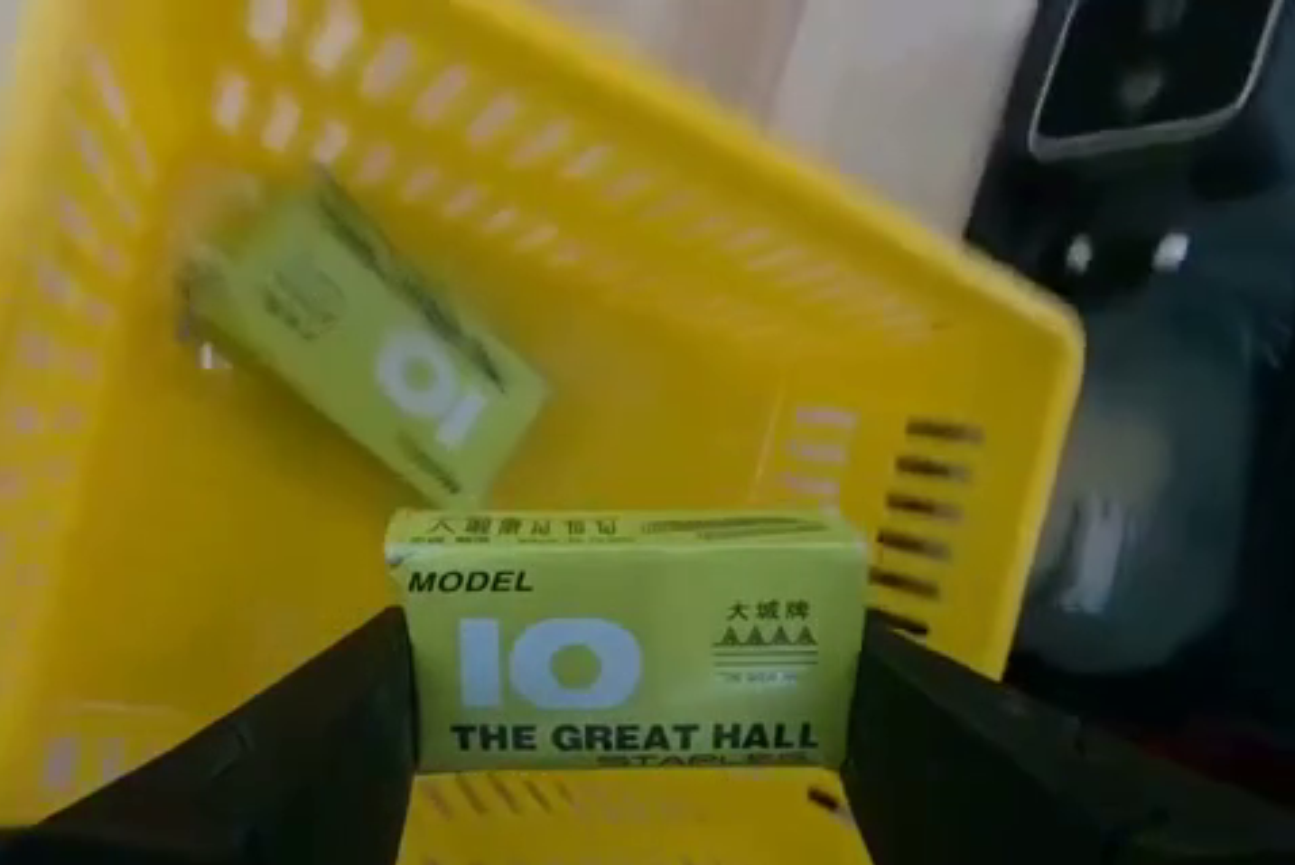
1. Were the photo printed and hung upside down on a wall, which of the green packet at pixel (635, 638) or the small yellow-green printed block at pixel (310, 302) would be seen nearer the ceiling?
the green packet
2. Tapping the small yellow-green printed block at pixel (310, 302) on its left side as the camera sees it: will that move the small yellow-green printed block at pixel (310, 302) away from the green packet at pixel (635, 638)?
no
3. Would the claim 'the green packet at pixel (635, 638) sits to the left of the small yellow-green printed block at pixel (310, 302) from the camera's view' be accurate?
no
